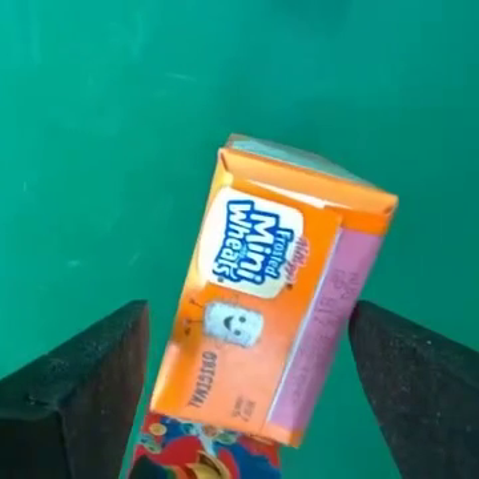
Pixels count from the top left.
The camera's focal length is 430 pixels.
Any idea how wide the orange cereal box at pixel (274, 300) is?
About 3.9 cm.

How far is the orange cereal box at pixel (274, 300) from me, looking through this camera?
That's 10.0 cm.

